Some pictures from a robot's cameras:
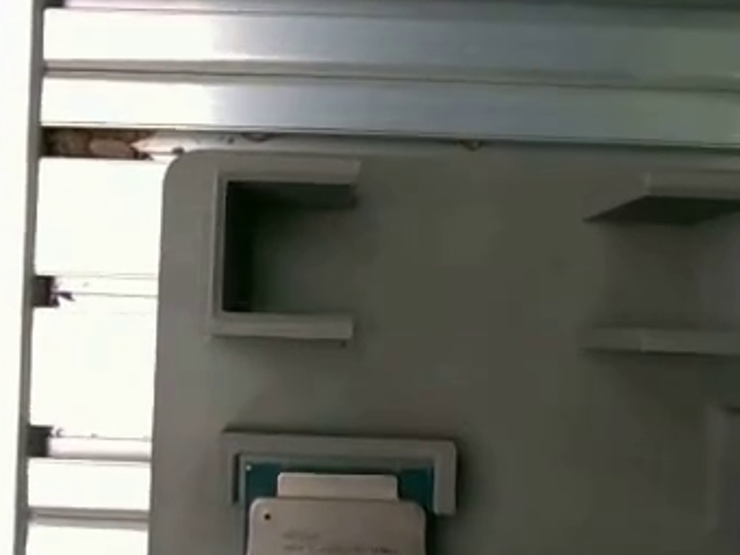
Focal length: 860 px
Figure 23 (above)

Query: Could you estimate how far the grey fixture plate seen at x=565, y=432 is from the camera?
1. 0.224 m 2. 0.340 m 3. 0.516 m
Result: 1.
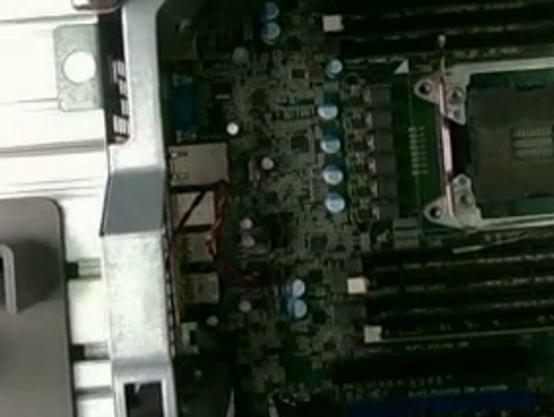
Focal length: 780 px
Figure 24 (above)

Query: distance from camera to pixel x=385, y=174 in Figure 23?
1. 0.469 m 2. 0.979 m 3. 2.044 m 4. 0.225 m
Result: 4.
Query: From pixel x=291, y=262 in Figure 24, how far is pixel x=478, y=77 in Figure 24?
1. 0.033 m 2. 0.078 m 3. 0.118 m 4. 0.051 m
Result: 3.
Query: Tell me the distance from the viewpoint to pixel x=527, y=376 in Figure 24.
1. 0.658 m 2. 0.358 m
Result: 2.
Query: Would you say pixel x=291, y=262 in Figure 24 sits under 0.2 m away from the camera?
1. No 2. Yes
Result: 1.
